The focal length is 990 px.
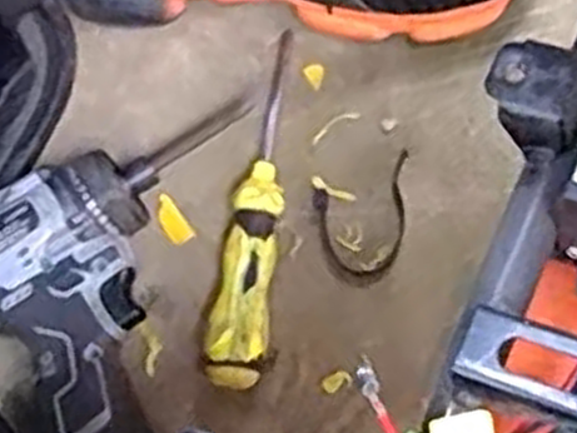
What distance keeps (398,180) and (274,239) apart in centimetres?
7.5

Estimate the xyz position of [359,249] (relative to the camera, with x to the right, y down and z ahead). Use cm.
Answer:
(3.9, 1.8, 54.0)

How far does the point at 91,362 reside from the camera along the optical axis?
0.505 meters

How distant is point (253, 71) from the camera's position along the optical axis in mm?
589

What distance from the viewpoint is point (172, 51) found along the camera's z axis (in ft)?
1.979

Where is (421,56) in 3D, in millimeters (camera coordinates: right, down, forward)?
(77, -92, 570)

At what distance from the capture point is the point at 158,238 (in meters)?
0.565

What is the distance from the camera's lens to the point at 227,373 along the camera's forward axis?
0.507 metres

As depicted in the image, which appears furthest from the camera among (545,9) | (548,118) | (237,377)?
(545,9)

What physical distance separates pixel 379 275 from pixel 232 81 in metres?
0.148

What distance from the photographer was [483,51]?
558mm

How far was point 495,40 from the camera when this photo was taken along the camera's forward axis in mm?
554

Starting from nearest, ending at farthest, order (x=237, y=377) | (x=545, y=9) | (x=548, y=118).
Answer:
(x=548, y=118), (x=237, y=377), (x=545, y=9)

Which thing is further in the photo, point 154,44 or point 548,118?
point 154,44

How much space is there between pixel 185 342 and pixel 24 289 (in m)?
0.084

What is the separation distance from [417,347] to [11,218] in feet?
0.700

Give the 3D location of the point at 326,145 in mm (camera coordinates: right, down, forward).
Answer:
(22, -40, 563)

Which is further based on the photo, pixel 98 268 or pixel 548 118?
pixel 98 268

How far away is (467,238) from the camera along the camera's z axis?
52.5 cm

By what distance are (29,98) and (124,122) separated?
5.2 cm

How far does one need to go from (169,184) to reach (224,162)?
3.2 centimetres

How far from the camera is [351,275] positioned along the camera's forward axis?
0.535 meters

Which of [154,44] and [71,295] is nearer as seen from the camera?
[71,295]
